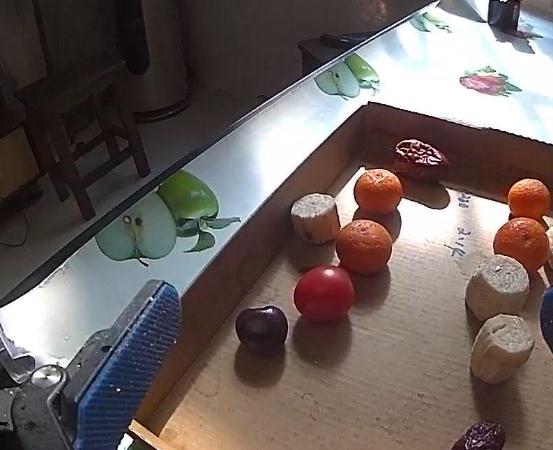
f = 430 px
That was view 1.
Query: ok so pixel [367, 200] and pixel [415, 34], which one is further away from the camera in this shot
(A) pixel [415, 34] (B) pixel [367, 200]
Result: A
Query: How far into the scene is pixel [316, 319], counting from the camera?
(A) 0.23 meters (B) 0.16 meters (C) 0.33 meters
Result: A
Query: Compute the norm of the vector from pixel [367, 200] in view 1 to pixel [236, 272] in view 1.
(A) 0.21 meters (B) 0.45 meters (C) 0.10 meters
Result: C
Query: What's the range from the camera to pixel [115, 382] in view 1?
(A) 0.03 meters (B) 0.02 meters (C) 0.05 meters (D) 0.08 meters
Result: D
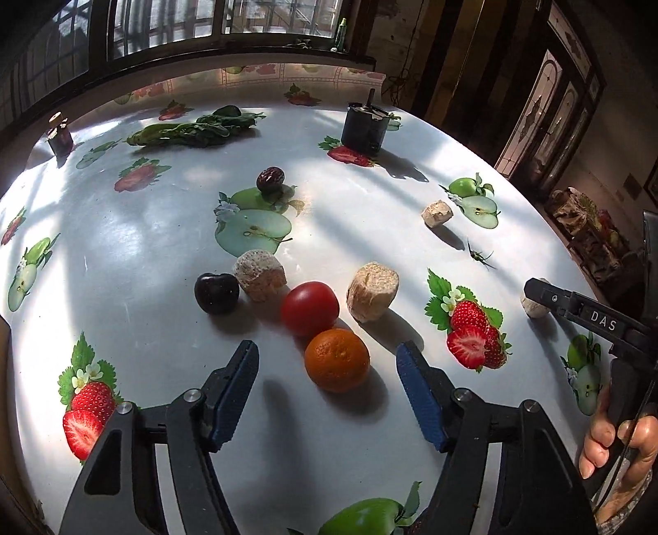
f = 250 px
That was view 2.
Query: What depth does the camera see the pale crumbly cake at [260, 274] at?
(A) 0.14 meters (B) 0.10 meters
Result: A
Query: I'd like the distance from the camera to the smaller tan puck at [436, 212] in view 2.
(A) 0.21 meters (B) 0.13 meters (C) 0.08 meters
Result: A
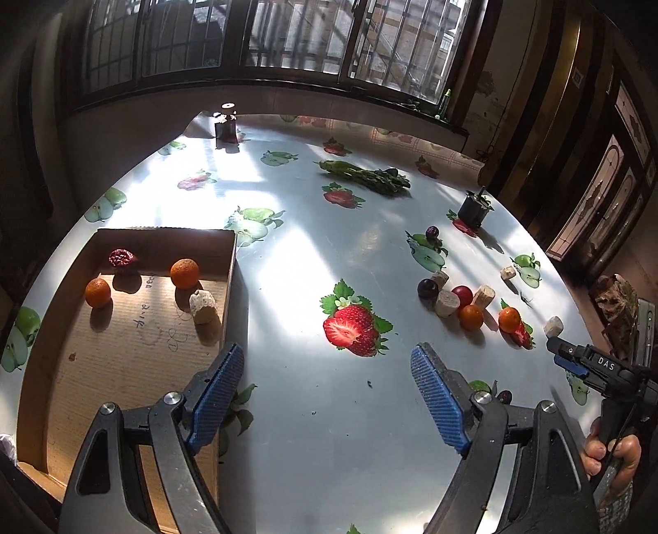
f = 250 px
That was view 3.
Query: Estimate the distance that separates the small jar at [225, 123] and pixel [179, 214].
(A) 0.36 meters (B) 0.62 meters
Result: A
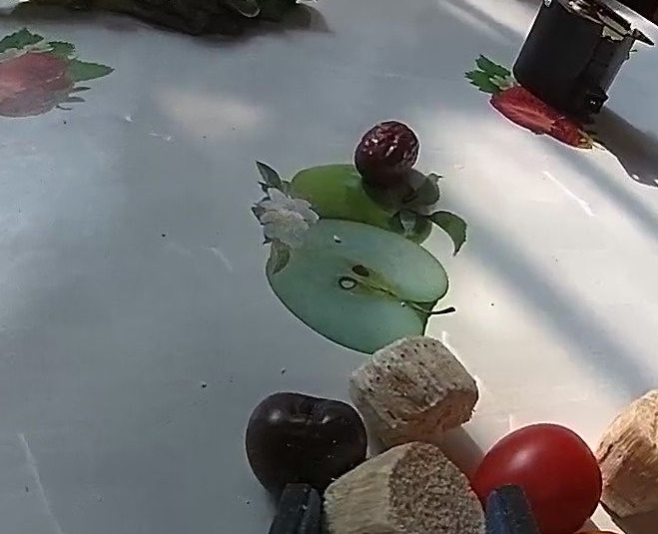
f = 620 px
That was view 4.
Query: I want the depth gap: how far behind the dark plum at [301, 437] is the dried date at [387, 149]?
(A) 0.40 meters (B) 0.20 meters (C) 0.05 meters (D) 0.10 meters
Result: D
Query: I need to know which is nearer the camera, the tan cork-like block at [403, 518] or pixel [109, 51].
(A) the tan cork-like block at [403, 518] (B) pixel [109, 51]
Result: A
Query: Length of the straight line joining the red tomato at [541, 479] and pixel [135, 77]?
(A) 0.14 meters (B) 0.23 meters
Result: B
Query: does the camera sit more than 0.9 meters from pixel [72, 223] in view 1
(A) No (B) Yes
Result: B
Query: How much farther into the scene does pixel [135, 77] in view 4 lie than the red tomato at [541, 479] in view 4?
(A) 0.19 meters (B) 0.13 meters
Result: B
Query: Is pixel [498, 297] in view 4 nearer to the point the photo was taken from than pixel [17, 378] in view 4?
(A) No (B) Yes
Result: A
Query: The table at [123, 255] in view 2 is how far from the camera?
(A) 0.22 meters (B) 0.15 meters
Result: B
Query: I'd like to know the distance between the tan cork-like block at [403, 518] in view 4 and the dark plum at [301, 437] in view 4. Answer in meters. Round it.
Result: 0.03 meters
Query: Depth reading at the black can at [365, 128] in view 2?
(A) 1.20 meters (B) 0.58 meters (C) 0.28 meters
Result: C
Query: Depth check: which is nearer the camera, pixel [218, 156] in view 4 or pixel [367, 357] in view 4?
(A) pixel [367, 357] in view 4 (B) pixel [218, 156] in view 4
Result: A
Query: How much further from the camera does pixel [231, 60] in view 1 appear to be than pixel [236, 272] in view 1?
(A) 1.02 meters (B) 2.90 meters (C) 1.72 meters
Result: C
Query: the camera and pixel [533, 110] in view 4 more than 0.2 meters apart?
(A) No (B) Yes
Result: B
